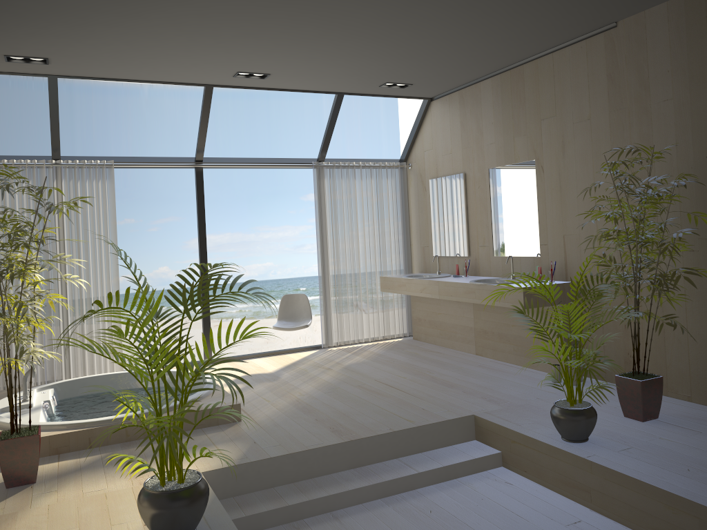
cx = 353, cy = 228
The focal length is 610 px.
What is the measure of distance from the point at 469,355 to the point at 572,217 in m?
1.85

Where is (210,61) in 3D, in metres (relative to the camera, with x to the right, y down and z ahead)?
(-1.18, -1.38, 5.06)

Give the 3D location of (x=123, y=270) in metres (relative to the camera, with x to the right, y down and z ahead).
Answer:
(-5.88, 1.09, 15.66)

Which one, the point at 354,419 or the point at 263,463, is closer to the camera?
the point at 263,463

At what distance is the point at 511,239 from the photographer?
576 cm

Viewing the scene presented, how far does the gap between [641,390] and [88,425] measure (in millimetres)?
3469

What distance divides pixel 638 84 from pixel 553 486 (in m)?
2.85

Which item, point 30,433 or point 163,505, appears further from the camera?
point 30,433

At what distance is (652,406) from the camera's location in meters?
3.82

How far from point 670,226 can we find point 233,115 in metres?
14.0

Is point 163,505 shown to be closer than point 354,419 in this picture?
Yes

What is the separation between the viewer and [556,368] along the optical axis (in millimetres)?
3628

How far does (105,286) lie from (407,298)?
11.0 feet

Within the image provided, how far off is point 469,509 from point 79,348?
404cm

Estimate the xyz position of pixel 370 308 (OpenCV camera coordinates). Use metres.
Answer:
(0.20, 0.92, 7.06)

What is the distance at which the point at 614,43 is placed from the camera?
462cm

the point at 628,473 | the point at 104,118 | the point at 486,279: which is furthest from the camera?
the point at 104,118

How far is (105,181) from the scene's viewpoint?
5.85 metres

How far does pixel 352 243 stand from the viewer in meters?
6.97

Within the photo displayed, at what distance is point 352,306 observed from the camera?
6940 millimetres

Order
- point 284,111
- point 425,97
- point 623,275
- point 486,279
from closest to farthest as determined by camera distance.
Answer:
1. point 623,275
2. point 486,279
3. point 425,97
4. point 284,111

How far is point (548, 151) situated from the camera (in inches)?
208

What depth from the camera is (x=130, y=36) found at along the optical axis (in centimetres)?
435
